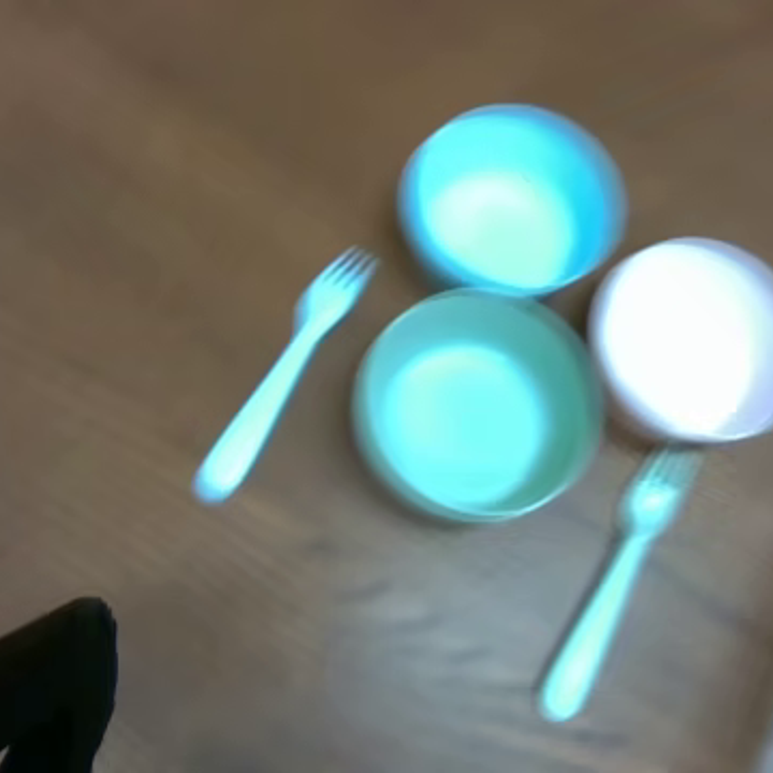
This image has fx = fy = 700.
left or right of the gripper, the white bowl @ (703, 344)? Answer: Right
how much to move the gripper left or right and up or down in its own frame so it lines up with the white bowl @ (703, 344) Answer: Right: 14.7 centimeters, then down: 9.2 centimeters
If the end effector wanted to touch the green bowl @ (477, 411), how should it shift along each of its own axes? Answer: Right: 0.8 centimeters, then down: 11.2 centimeters, then forward: 27.7 centimeters
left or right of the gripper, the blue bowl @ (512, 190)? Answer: Right
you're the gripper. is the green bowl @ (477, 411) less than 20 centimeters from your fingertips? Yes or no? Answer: No
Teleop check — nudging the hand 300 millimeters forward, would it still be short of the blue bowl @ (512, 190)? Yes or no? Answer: Yes
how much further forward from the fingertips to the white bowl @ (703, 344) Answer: 32.6 centimeters
